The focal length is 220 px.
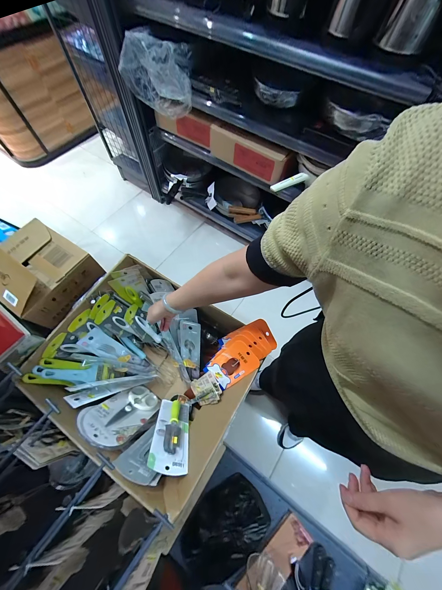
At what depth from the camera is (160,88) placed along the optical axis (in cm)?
100.8

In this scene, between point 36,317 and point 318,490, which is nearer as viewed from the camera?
point 36,317

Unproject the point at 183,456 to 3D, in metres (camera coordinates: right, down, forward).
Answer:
(-0.088, 0.380, 0.516)

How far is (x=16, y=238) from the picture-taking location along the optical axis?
23.38 inches

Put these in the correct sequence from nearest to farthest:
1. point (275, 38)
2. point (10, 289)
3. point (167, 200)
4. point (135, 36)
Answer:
1. point (10, 289)
2. point (275, 38)
3. point (135, 36)
4. point (167, 200)

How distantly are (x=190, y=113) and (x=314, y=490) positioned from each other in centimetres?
191.7

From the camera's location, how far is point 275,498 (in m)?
0.880

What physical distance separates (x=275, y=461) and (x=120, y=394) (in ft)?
2.944

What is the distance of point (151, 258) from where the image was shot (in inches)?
61.71

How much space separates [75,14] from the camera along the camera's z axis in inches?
39.53

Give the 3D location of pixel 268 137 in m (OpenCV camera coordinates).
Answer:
(0.205, -0.674, 0.941)

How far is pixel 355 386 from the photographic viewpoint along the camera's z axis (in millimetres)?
284

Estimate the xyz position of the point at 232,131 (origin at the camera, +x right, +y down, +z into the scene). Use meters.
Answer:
(0.054, -0.764, 1.027)

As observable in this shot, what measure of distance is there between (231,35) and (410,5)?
0.546m

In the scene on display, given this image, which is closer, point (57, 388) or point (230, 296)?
point (230, 296)

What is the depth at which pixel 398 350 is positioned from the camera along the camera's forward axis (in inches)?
7.88

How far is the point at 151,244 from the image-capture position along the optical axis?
1531mm

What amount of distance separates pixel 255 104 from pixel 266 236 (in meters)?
0.945

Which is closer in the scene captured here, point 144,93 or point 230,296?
point 230,296

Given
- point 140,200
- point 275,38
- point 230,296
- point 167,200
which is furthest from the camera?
point 140,200

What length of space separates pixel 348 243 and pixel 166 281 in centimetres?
50.6

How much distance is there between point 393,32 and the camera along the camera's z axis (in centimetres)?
58.6

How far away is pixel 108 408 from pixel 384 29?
1.245 metres
